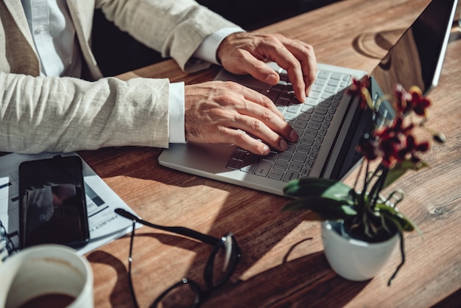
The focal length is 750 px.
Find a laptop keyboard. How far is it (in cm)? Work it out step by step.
Pixel: (302, 123)
Edges: (261, 175), (337, 73)
Size in the image = sqrt((337 - 261)**2 + (175 - 73)**2) = 127 px
Real size ~ 18.7 cm
Distance = focal length * real size / size in the image = 750 * 18.7 / 127 = 110.4 cm
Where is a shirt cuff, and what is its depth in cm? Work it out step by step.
Pixel: (177, 113)
Edges: (176, 82), (177, 142)
Size in the image = sqrt((177 - 176)**2 + (142 - 82)**2) = 60 px
Real size ~ 8.4 cm
Distance = focal length * real size / size in the image = 750 * 8.4 / 60 = 105.0 cm
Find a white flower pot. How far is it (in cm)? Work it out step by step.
Pixel: (355, 253)
Edges: (322, 241), (386, 262)
Size in the image = sqrt((386 - 322)**2 + (262 - 241)**2) = 67 px
Real size ~ 7.6 cm
Distance = focal length * real size / size in the image = 750 * 7.6 / 67 = 85.1 cm
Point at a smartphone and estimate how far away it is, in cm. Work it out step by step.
Pixel: (53, 203)
Edges: (50, 158), (55, 243)
Size in the image = sqrt((55 - 50)**2 + (243 - 158)**2) = 85 px
Real size ~ 10.7 cm
Distance = focal length * real size / size in the image = 750 * 10.7 / 85 = 94.4 cm
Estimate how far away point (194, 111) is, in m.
1.067
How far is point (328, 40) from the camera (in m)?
1.334
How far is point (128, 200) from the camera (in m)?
0.982
